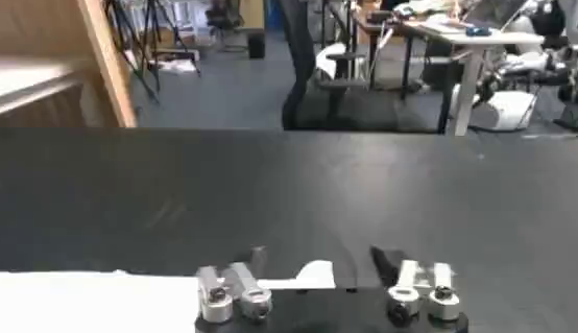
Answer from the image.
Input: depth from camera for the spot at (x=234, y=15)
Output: The spot at (x=234, y=15) sits about 621.3 centimeters away.
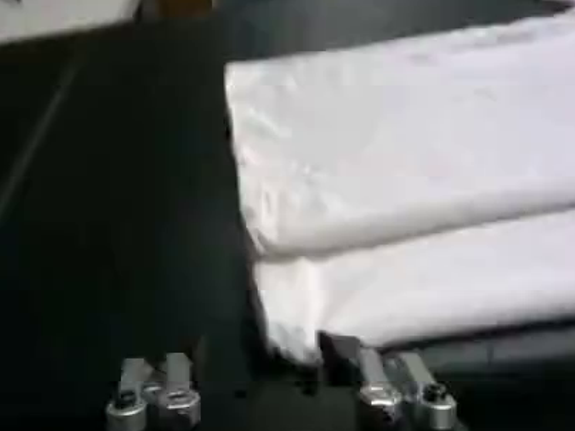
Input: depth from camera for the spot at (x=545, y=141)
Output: The spot at (x=545, y=141) sits about 35.1 centimeters away.
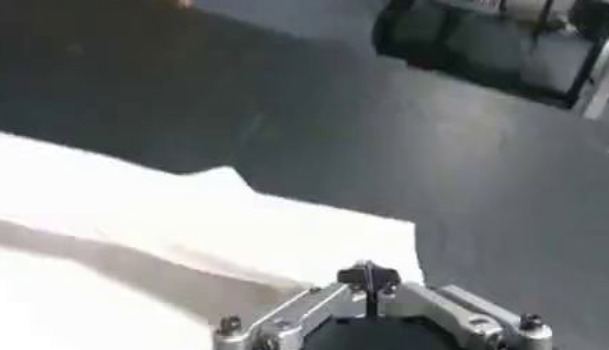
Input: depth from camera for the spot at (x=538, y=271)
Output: The spot at (x=538, y=271) sits about 33.2 centimeters away.
